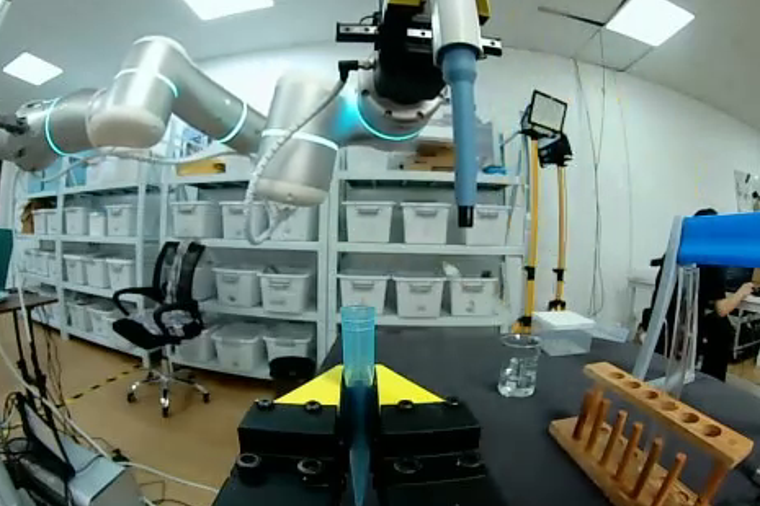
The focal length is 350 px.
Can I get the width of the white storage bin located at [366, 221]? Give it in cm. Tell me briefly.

About 24.2 centimeters across.

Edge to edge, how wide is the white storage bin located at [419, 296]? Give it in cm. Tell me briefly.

I'd estimate 24.1 centimeters.

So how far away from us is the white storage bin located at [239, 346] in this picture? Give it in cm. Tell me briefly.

Around 197.7 centimeters.

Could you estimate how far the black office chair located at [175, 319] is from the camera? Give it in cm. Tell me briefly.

Somewhere near 175.3 centimeters.

